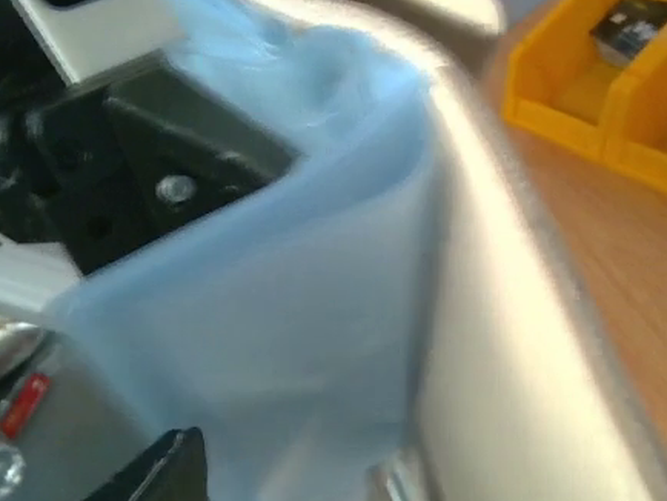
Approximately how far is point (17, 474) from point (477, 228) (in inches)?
33.25

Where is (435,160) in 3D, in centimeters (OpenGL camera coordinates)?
(1.3, 1.2, -7.8)

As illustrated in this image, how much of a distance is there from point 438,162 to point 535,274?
2.1 cm

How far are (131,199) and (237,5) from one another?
3.19 inches

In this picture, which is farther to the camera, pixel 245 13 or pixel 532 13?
pixel 532 13

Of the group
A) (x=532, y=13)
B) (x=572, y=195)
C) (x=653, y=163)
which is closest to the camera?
(x=653, y=163)

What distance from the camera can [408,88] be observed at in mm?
75

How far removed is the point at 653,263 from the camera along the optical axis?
1.502 feet

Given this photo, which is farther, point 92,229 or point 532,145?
point 532,145

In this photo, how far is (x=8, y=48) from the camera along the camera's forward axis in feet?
0.647

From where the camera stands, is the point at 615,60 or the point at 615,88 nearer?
the point at 615,88

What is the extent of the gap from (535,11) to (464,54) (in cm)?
67.0

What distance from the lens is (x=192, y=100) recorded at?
13.6cm

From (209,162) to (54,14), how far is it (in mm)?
52

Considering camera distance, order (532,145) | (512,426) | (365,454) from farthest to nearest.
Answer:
(532,145) → (365,454) → (512,426)

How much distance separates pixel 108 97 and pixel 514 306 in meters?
0.112

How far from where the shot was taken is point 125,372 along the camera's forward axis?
0.291 feet

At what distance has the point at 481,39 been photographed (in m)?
0.086

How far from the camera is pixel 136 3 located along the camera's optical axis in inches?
5.56

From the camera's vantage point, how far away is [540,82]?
569 mm

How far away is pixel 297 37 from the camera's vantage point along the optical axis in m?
0.084

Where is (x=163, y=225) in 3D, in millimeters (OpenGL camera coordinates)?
(-43, 7, -156)

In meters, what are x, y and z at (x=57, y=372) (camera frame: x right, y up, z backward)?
(-0.375, -0.166, -0.826)
